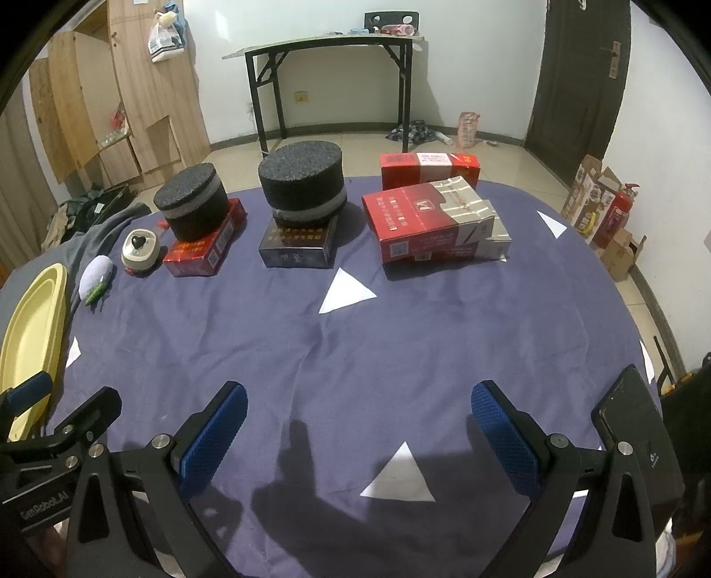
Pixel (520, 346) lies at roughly 18.1 cm from the camera.
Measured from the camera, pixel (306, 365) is 18.8 cm away.
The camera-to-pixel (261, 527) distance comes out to 12.4 cm.
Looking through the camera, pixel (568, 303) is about 19.7 cm away.
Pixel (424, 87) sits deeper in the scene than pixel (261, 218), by 121.0 cm.
